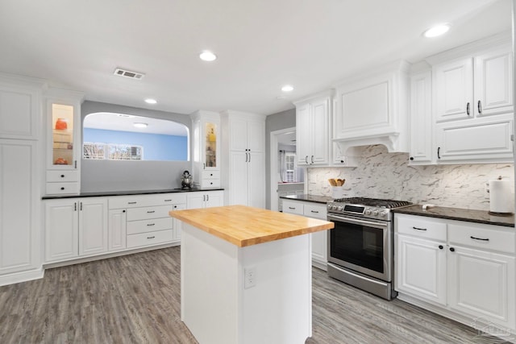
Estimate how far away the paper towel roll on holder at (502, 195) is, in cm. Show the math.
Edge pixels: (501, 176), (501, 214)
Real size ≈ 33.4 cm
Size in the image = 214 - 176 = 38 px
Focal length ≈ 250 px
Distance = focal length × real size / size in the image = 250 × 33.4 / 38 = 219.7 cm
